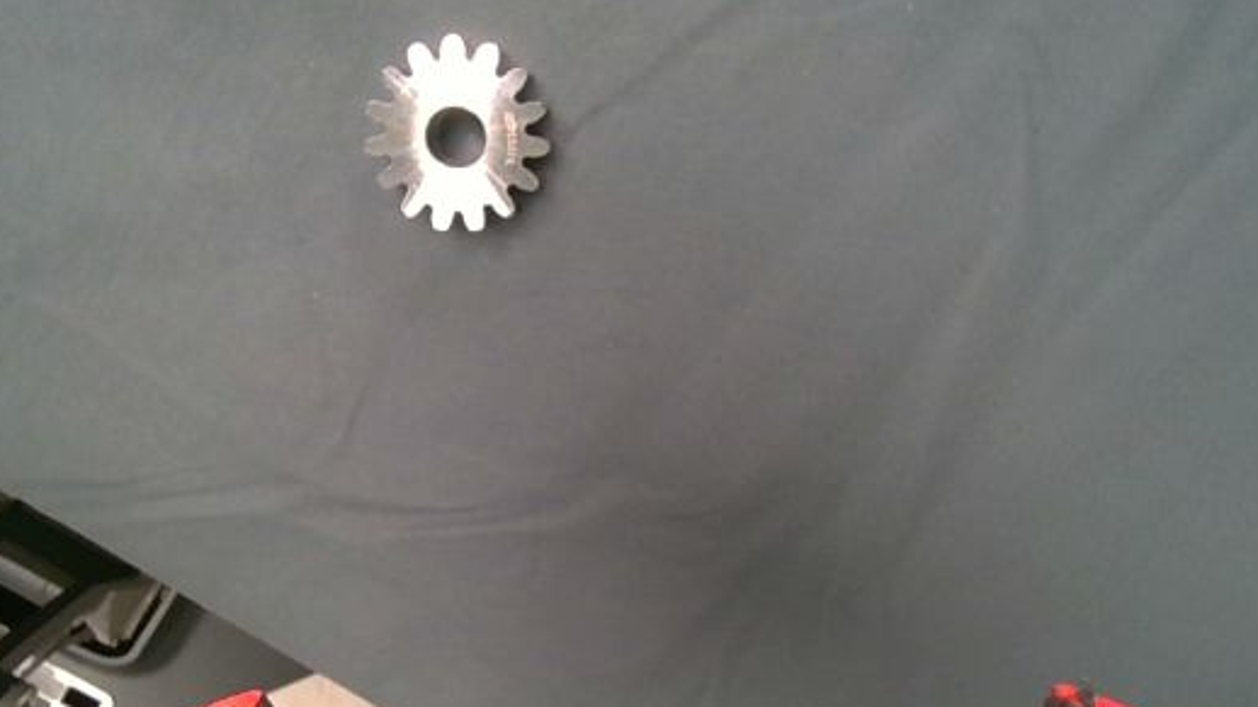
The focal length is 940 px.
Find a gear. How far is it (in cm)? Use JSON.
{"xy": [445, 83], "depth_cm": 26.3}
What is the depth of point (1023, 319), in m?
0.295
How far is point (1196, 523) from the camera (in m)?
0.323
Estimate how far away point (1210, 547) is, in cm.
32.6
